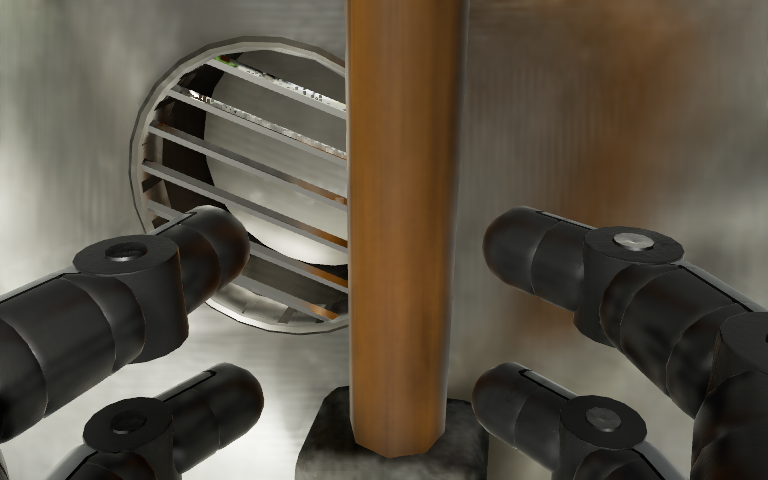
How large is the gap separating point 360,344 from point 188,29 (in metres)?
0.089

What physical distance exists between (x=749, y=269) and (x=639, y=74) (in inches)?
2.23

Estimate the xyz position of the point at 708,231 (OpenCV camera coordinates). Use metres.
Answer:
(0.079, -0.002, 0.154)

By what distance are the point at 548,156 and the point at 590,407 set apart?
2.39 inches

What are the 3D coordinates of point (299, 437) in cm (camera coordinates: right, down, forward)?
(-2.8, 6.5, 20.8)

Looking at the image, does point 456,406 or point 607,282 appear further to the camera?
point 456,406

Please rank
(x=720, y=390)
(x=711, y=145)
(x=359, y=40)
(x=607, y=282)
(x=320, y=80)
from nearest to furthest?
(x=720, y=390), (x=607, y=282), (x=359, y=40), (x=711, y=145), (x=320, y=80)

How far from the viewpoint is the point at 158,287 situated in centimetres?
9.9

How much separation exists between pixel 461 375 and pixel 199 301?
96 millimetres

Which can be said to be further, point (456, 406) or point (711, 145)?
point (456, 406)

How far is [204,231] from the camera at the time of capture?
11.5 centimetres

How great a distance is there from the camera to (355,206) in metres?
0.139

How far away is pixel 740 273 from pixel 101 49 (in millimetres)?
172

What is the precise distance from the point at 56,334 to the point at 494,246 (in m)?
0.075

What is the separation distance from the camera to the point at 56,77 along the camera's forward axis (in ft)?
0.562

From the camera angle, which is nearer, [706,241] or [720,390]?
[720,390]

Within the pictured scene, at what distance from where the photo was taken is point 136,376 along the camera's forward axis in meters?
0.211

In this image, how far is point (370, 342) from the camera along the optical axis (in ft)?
0.493

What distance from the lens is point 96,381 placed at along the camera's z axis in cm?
9.2

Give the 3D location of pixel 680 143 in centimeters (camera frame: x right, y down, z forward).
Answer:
(6.9, -2.2, 14.7)

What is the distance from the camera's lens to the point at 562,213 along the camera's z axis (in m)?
0.159

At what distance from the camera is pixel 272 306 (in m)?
0.198

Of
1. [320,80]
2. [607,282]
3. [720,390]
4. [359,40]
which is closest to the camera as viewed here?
[720,390]
